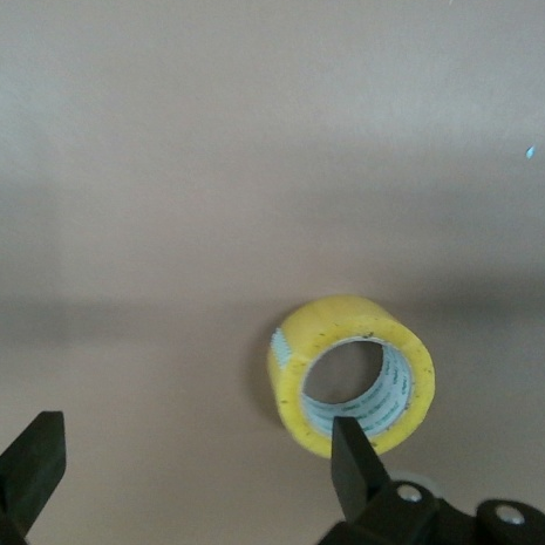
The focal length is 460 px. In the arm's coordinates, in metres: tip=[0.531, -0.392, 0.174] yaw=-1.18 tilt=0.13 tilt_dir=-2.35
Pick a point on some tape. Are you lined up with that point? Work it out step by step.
Tape: pixel (392, 409)
Going straight down, the gripper lands at: (200, 303)
Offset right in the picture ≈ 0.135 m
Offset up in the picture ≈ -0.075 m
Picture right, in the arm's axes = (cos(yaw), sin(yaw)) = (cos(-1.18), sin(-1.18)) = (0.381, -0.925)
Picture up, in the arm's axes = (-sin(yaw), cos(yaw)) = (0.925, 0.381)
Move = offset right · picture right + offset up · picture up = 0.135 · (0.381, -0.925) + (-0.075) · (0.925, 0.381) = (-0.018, -0.153) m
New position = tip + move = (0.531, -0.392) + (-0.018, -0.153) = (0.513, -0.545) m
Length of the move = √((-0.018)² + (-0.153)²) = 0.154 m
Lined up (within 0.02 m)? 0.154 ≥ 0.02, so no
